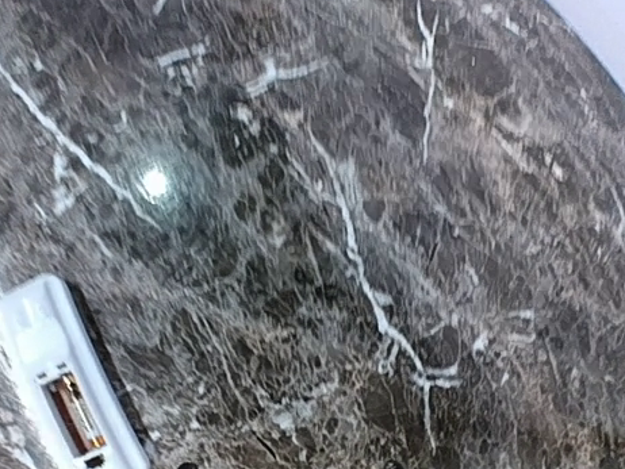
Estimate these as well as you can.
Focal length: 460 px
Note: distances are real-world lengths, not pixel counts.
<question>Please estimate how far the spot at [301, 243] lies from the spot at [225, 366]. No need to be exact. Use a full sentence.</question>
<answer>Going straight from the spot at [301, 243] to the spot at [225, 366] covers 3 inches.</answer>
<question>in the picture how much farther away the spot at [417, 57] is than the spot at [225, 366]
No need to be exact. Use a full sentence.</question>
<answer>Taking the spot at [225, 366] as the reference, the spot at [417, 57] is farther away by 4 inches.</answer>
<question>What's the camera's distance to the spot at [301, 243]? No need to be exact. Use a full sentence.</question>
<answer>The camera is separated from the spot at [301, 243] by 11 inches.</answer>
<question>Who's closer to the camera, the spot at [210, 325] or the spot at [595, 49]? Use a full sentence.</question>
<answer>Between the spot at [210, 325] and the spot at [595, 49], the lens is nearest to the spot at [210, 325].</answer>
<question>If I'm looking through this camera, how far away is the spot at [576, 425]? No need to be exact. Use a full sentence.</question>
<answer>The spot at [576, 425] is at a depth of 11 inches.</answer>
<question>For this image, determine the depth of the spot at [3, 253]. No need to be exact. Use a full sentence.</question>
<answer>The z-distance from the camera to the spot at [3, 253] is 10 inches.</answer>
